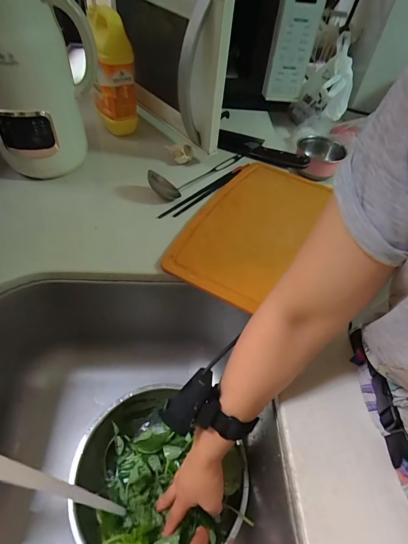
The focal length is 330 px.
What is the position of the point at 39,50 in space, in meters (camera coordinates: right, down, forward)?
(-0.236, -0.316, 0.465)

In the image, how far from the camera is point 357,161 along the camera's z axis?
0.753 feet

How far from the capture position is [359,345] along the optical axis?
0.403 metres

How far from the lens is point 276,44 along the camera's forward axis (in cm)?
81.7

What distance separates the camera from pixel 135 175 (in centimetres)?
70.4

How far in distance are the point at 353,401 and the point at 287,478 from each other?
0.115m

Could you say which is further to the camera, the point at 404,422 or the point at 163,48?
the point at 163,48

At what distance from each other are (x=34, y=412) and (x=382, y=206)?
1.996 feet

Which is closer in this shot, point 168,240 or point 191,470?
point 191,470

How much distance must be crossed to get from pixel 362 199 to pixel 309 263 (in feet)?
0.251

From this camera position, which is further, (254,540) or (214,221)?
(214,221)

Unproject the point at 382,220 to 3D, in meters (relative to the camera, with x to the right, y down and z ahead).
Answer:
(0.123, -0.035, 0.223)

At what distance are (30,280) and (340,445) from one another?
455mm

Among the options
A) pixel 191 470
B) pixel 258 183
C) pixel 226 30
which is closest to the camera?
pixel 191 470

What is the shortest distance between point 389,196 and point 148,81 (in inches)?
30.57

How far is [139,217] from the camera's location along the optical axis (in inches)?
22.45

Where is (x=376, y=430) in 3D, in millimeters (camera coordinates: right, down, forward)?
(191, 175, 361)

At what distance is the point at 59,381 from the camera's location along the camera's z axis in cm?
57.8

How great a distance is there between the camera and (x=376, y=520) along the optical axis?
0.311 meters

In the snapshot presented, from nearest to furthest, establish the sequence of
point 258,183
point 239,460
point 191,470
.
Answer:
point 191,470 → point 239,460 → point 258,183

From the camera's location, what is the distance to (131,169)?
2.301 feet

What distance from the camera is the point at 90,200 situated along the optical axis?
54.7cm
